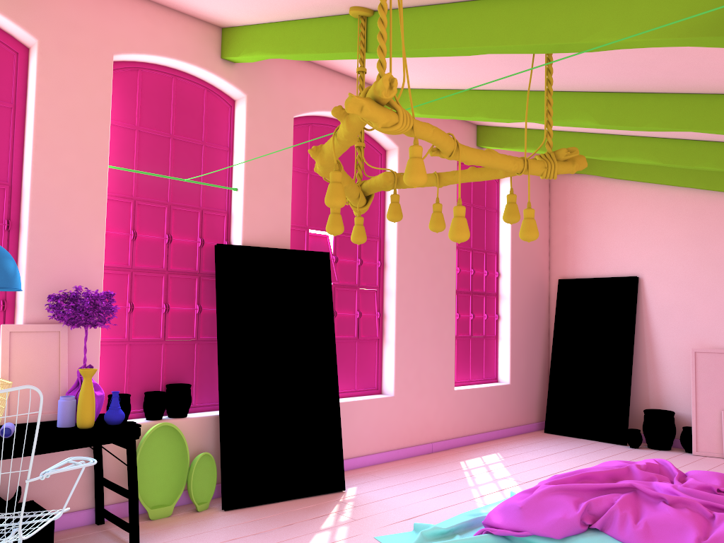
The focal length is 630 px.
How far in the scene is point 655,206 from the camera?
835 cm

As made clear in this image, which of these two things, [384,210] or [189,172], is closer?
[189,172]

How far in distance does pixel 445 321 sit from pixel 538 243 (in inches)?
96.1

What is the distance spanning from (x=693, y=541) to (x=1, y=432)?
166 inches

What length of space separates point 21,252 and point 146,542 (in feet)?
7.32

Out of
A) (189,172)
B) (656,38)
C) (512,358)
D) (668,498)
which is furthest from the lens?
(512,358)

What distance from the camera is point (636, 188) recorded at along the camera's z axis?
8549mm

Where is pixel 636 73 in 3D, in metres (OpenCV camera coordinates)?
(1.92, -1.43, 4.39)

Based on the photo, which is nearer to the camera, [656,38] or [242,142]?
[656,38]

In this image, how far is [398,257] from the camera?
280 inches

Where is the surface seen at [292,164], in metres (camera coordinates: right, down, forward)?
(-0.68, -1.11, 6.10)

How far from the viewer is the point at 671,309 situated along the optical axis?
26.7 ft

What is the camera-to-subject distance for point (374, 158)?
23.6ft

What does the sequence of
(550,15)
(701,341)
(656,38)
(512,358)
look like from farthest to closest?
(512,358) > (701,341) > (550,15) > (656,38)

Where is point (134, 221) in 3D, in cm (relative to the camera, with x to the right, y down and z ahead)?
(-189, -47, 520)

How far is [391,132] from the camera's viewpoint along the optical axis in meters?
2.61

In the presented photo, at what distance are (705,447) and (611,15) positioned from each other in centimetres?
631

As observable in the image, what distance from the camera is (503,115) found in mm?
5769

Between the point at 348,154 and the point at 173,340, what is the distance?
9.35 feet

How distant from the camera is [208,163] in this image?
18.7 ft

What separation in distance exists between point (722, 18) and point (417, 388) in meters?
5.28

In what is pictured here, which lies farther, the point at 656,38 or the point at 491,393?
the point at 491,393

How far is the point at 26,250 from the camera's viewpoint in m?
4.44
